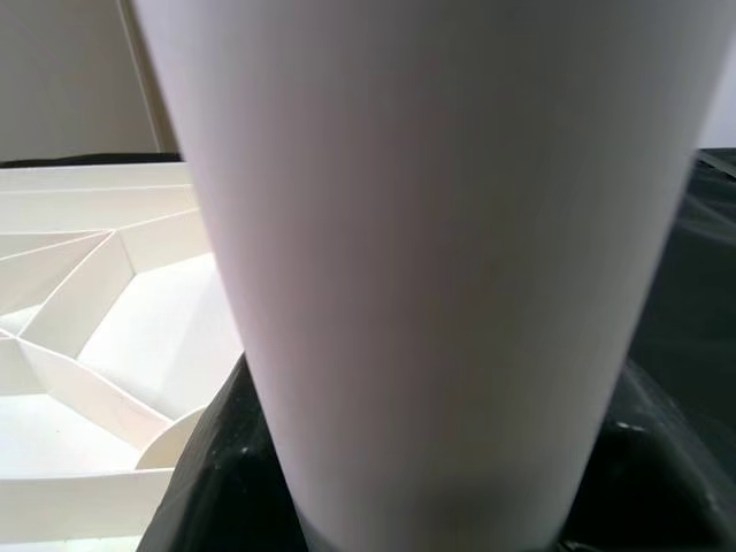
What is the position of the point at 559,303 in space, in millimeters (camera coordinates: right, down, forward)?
(21, 3, 50)

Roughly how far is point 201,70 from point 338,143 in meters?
0.02

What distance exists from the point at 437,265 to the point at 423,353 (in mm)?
11

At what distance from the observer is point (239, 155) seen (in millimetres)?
47

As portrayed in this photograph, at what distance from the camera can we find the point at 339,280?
0.05 metres

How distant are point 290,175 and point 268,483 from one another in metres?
0.04

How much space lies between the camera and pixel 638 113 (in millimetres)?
43

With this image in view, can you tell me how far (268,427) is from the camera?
6.1 cm

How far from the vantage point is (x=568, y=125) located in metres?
0.04

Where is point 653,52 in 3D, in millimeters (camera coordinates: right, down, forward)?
(25, -19, 40)

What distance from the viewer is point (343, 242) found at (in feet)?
0.15

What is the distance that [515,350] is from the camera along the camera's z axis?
0.05 metres

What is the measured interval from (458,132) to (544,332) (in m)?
0.03

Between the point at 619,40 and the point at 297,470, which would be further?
the point at 297,470

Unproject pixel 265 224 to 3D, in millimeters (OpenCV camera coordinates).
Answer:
(-11, -5, 49)

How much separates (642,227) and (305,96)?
0.04 m

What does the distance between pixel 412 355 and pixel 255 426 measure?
24 millimetres

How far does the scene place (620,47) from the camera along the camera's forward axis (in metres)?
0.04

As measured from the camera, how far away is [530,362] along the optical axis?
2.09 inches
